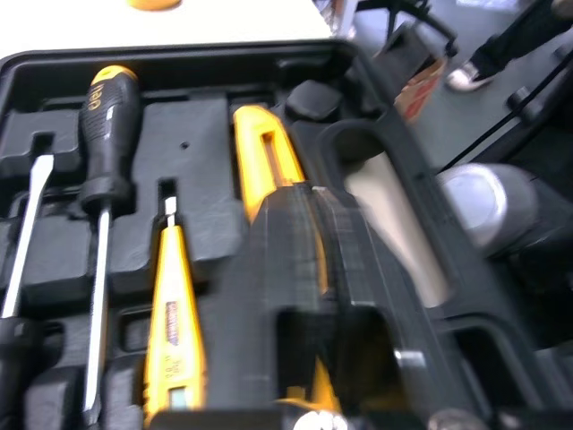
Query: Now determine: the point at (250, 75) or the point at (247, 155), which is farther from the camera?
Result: the point at (250, 75)
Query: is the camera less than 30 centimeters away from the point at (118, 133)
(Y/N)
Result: Y
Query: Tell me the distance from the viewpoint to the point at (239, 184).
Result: about 14.6 centimeters
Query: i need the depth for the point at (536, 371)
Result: about 10.8 centimeters
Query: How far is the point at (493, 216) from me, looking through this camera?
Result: about 26.8 centimeters
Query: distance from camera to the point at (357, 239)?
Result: about 6.8 centimeters
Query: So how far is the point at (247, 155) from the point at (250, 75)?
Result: about 8.3 centimeters
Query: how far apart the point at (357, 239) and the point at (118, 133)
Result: about 12.1 centimeters
